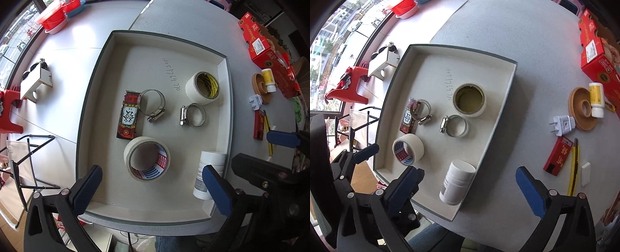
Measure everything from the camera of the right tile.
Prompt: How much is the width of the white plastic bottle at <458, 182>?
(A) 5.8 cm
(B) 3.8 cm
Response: (B) 3.8 cm

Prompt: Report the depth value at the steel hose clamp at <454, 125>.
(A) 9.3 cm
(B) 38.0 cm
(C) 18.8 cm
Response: (C) 18.8 cm

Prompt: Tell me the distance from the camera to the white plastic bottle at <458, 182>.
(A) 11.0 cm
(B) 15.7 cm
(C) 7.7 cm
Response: (B) 15.7 cm

